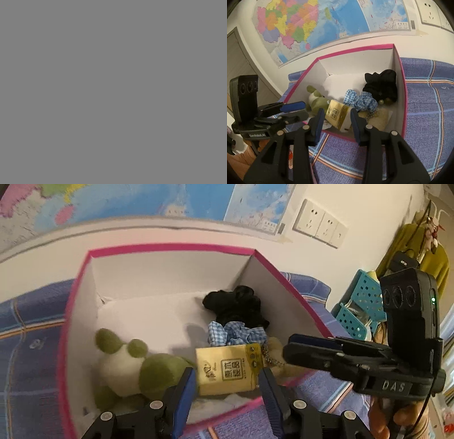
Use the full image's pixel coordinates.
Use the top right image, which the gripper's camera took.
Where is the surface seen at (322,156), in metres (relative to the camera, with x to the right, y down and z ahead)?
(-0.039, 0.175, 0.174)

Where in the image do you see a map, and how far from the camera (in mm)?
[312,25], 258 mm

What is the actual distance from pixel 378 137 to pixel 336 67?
1.017ft

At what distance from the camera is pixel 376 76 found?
8.68 inches

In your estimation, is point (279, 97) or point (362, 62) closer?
point (362, 62)

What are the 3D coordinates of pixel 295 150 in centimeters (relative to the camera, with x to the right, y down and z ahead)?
(-3.3, 4.8, 5.1)

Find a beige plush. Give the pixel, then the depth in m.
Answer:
[380, 117], 0.152 m

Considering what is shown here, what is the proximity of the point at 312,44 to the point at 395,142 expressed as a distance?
40.1cm

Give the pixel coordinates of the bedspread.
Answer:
[428,113]

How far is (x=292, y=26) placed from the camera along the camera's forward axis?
0.921 feet

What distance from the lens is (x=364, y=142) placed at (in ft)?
0.21

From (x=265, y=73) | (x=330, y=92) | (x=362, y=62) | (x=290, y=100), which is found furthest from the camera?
(x=265, y=73)

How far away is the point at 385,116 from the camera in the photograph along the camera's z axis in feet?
0.49

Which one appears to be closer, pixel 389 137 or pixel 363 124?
pixel 389 137

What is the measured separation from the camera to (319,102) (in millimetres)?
228

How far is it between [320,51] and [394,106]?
0.34m

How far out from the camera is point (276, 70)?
747 mm

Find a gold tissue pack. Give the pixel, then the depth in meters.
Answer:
[337,113], 0.179 meters

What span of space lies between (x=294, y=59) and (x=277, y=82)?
2.865ft

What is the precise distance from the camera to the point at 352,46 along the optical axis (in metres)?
0.28

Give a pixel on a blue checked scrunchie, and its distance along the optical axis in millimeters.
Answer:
[360,101], 180 millimeters

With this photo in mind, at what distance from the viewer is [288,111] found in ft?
0.55

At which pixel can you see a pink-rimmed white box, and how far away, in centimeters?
[354, 50], 25.1 centimeters
